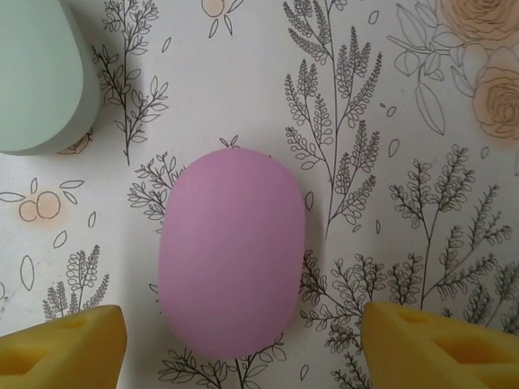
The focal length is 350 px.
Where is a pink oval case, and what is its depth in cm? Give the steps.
Position in the image: (231, 252)
Edge pixels: (219, 357), (243, 149)
Size in pixels = √((243 - 219)² + (357 - 149)²) = 209 px
Physical size ≈ 6.2 cm
Distance = focal length · physical size / size in pixels = 350 · 6.2 / 209 = 10.4 cm
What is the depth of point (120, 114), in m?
0.117
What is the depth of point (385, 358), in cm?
8.1
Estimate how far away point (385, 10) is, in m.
0.127
